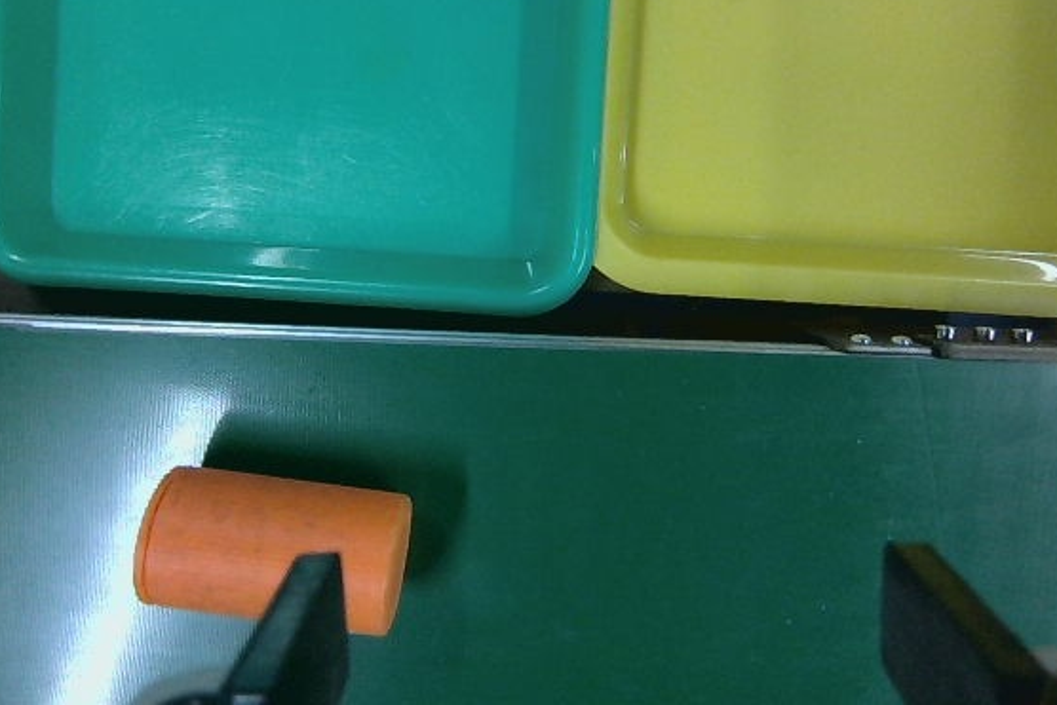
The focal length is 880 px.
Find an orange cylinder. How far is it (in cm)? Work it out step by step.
Location: (223, 534)
Edge pixels: (140, 529), (404, 567)
Apparent size = √((404 - 140)² + (567 - 529)²) = 267 px
True size ≈ 8.6 cm
Distance from the camera = focal length · true size / apparent size = 880 · 8.6 / 267 = 28.3 cm
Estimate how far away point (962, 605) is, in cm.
12.1
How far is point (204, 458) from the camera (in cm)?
31.8
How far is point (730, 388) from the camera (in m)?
0.32
